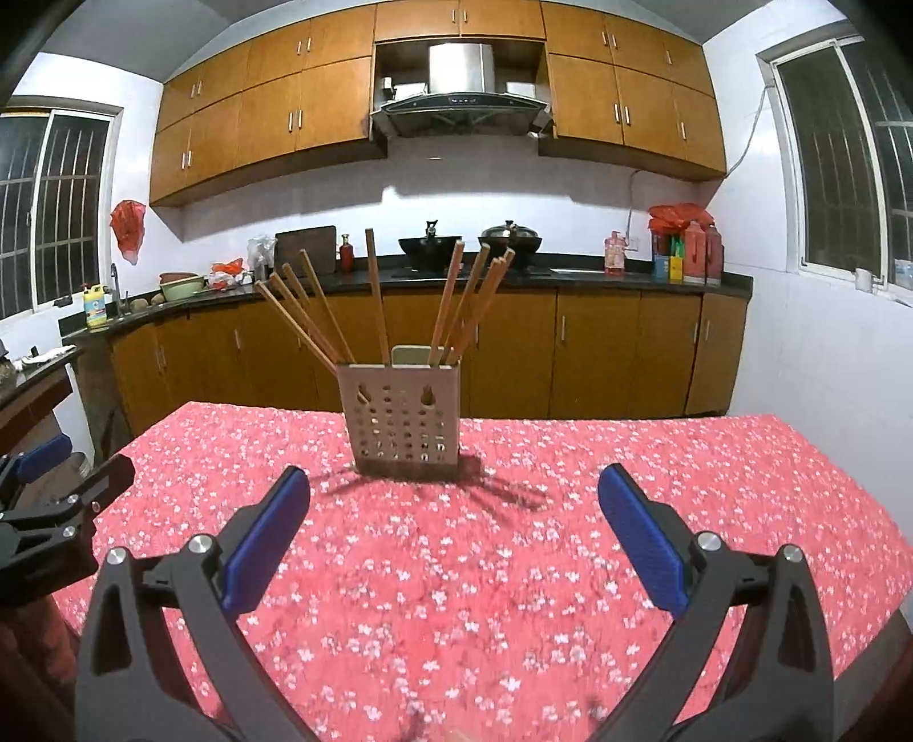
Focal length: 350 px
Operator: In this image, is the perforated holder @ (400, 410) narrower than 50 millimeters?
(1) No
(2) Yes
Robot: (1)
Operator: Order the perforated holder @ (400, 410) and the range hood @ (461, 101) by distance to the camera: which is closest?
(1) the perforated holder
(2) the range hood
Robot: (1)
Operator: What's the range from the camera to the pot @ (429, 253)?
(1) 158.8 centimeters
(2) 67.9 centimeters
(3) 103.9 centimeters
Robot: (1)
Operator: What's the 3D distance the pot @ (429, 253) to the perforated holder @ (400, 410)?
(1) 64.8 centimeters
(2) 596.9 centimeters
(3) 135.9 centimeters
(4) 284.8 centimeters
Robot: (3)
